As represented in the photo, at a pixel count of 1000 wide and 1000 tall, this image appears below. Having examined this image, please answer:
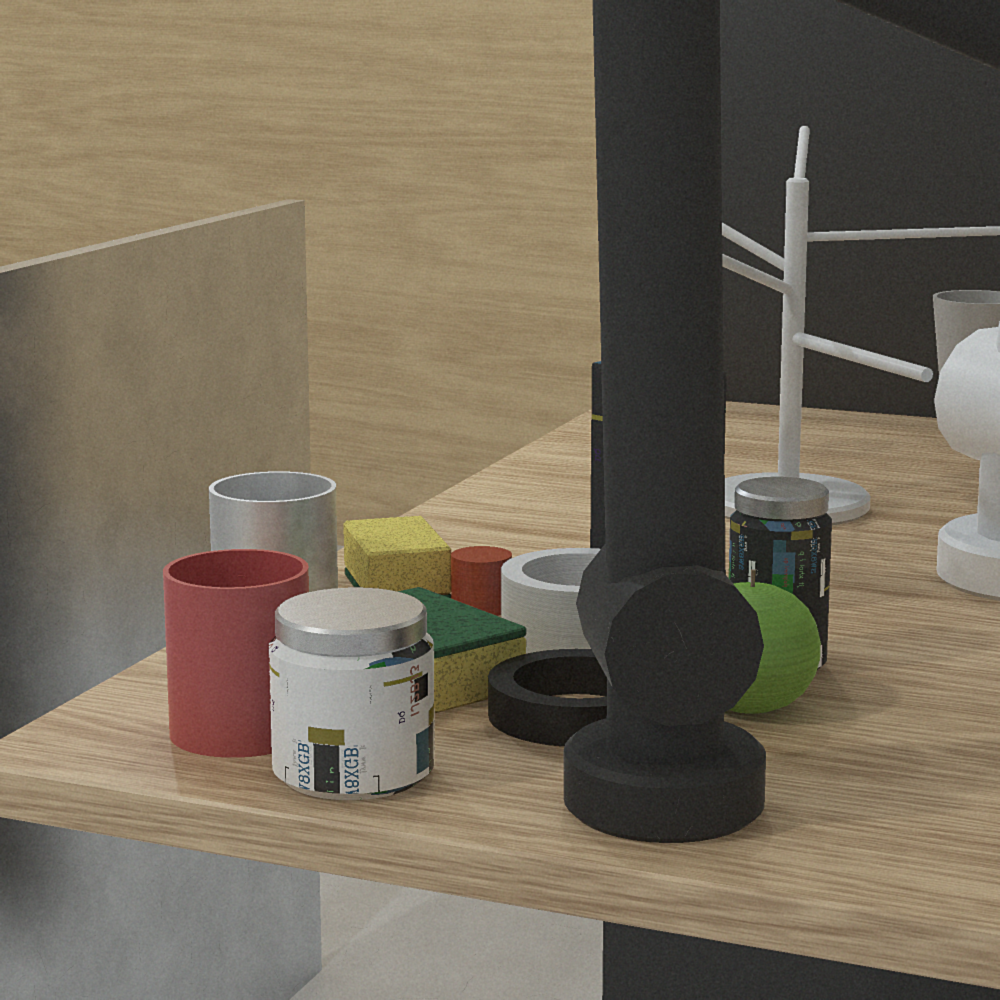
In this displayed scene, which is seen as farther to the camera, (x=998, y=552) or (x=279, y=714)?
(x=998, y=552)

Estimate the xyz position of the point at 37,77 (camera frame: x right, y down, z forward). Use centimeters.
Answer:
(-92.3, -84.3, 448.6)

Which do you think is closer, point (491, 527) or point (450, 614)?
point (450, 614)

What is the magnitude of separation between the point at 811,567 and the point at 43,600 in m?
0.835

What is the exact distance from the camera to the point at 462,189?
3991 millimetres

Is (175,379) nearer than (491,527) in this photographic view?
No

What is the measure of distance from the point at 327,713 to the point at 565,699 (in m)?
0.162

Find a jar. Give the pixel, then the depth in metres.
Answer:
(352, 693), 1.173 metres

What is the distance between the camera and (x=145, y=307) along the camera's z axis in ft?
6.791

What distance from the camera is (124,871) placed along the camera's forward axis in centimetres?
213.0

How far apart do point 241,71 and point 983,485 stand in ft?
9.418

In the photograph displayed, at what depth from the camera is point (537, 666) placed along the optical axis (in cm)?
134.5

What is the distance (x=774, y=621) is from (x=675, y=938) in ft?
3.714

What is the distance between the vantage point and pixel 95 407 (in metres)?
2.007

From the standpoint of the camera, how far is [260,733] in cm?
125.4

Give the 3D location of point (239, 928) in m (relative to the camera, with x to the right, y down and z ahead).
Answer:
(-0.273, 0.450, 2.360)

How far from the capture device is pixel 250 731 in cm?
125.2

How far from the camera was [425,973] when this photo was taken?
255.0cm

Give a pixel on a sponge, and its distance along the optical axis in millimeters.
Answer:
(396, 555), 1522 millimeters
